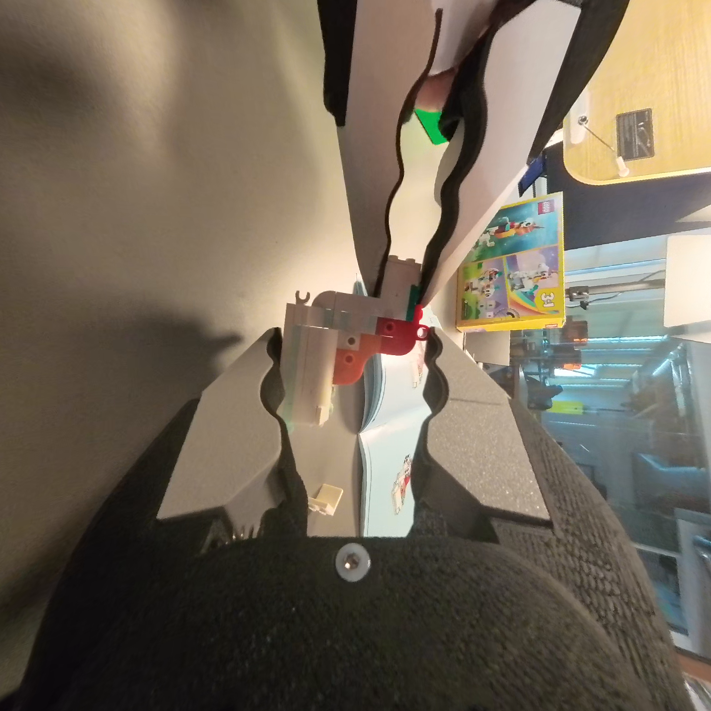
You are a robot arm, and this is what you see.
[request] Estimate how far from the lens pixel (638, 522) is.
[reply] 448.7 cm
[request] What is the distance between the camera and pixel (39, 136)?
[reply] 8.9 cm
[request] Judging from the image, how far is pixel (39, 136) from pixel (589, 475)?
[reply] 652.0 cm
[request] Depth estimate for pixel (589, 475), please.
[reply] 488.4 cm
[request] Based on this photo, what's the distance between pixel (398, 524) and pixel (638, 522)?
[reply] 639.6 cm
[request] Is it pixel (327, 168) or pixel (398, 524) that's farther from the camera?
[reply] Pixel (398, 524)
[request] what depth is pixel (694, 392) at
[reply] 375.6 cm
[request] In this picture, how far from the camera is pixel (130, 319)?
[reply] 10.8 cm
